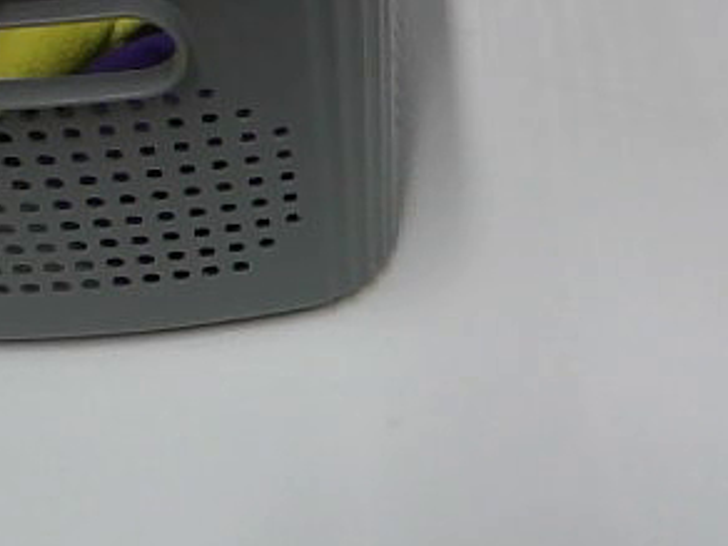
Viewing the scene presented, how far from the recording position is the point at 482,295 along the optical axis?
0.445 meters

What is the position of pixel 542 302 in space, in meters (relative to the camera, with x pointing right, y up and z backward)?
(0.064, -0.011, -0.440)

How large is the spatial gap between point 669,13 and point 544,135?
0.312 feet

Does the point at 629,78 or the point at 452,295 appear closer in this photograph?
the point at 452,295

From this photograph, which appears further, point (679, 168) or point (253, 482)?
point (679, 168)

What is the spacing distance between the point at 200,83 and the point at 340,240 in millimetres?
87

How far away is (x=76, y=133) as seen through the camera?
0.360 metres

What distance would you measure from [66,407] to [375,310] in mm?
112

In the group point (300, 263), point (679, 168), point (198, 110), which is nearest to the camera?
point (198, 110)

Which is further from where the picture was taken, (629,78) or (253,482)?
(629,78)

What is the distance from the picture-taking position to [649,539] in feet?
1.240

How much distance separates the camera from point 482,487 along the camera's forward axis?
15.50 inches

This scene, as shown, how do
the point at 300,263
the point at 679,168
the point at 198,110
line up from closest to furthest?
1. the point at 198,110
2. the point at 300,263
3. the point at 679,168

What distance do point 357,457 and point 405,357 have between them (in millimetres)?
43

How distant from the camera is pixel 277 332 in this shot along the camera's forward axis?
1.444ft

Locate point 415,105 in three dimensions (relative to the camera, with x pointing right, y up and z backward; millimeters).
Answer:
(21, 70, -514)

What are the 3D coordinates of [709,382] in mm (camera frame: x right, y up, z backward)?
(117, -37, -413)

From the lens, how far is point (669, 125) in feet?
1.620

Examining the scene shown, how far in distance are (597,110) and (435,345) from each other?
136 mm

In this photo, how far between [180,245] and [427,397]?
3.83 inches

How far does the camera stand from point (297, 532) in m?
0.388

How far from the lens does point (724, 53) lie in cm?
51.9

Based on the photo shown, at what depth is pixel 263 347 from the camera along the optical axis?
0.436 meters
